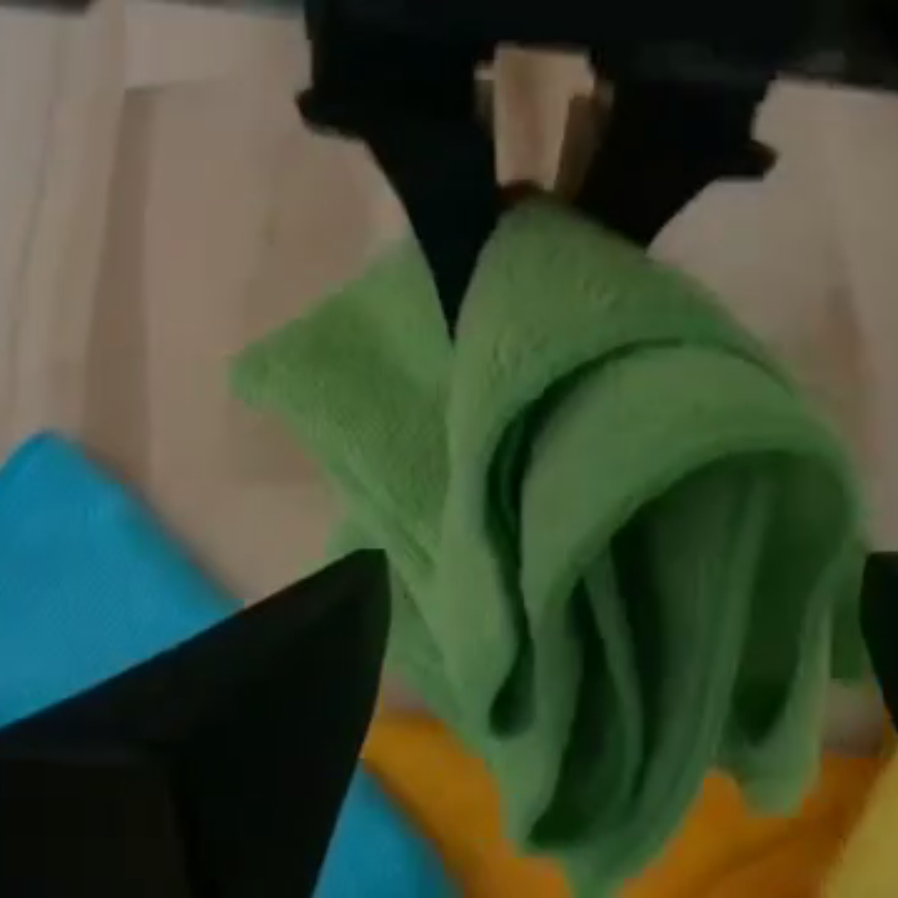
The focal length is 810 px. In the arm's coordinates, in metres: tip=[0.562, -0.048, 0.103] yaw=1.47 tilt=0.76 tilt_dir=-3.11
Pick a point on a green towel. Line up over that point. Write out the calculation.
Green towel: at (617, 435)
Going straight down, the gripper lands at: (663, 687)
Gap right in the picture ≈ -0.001 m
Gap up in the picture ≈ 0.014 m
Picture right, in the arm's axes = (cos(yaw), sin(yaw)) = (cos(1.47), sin(1.47)) = (0.101, 0.995)
Picture up, in the arm's axes = (-sin(yaw), cos(yaw)) = (-0.995, 0.101)
Move = gap right · picture right + gap up · picture up = -0.001 · (0.101, 0.995) + 0.014 · (-0.995, 0.101) = (-0.014, 0.000) m
Goal = tip + move = (0.562, -0.048) + (-0.014, 0.000) = (0.548, -0.048) m
Length of the move = √((-0.014)² + 0.000²) = 0.014 m
Lined up to begin with (within 0.02 m)? 0.014 < 0.02, so yes
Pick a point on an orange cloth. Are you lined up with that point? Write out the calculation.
Orange cloth: at (739, 851)
Going straight down, the gripper lands at: (663, 687)
Gap right in the picture ≈ 0.016 m
Gap up in the picture ≈ -0.037 m
Picture right, in the arm's axes = (cos(yaw), sin(yaw)) = (cos(1.47), sin(1.47)) = (0.101, 0.995)
Picture up, in the arm's axes = (-sin(yaw), cos(yaw)) = (-0.995, 0.101)
Move = gap right · picture right + gap up · picture up = 0.016 · (0.101, 0.995) + (-0.037) · (-0.995, 0.101) = (0.038, 0.012) m
Goal = tip + move = (0.562, -0.048) + (0.038, 0.012) = (0.600, -0.036) m
Length of the move = √(0.038² + 0.012²) = 0.040 m
Lined up (within 0.02 m)? 0.040 ≥ 0.02, so no
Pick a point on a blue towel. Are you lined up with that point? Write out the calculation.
Blue towel: at (51, 589)
Going straight down, the gripper lands at: (663, 687)
Gap right in the picture ≈ -0.166 m
Gap up in the picture ≈ 0.027 m
Picture right, in the arm's axes = (cos(yaw), sin(yaw)) = (cos(1.47), sin(1.47)) = (0.101, 0.995)
Picture up, in the arm's axes = (-sin(yaw), cos(yaw)) = (-0.995, 0.101)
Move = gap right · picture right + gap up · picture up = -0.166 · (0.101, 0.995) + 0.027 · (-0.995, 0.101) = (-0.044, -0.162) m
Goal = tip + move = (0.562, -0.048) + (-0.044, -0.162) = (0.518, -0.210) m
Length of the move = √((-0.044)² + (-0.162)²) = 0.168 m
Lined up (within 0.02 m)? 0.168 ≥ 0.02, so no
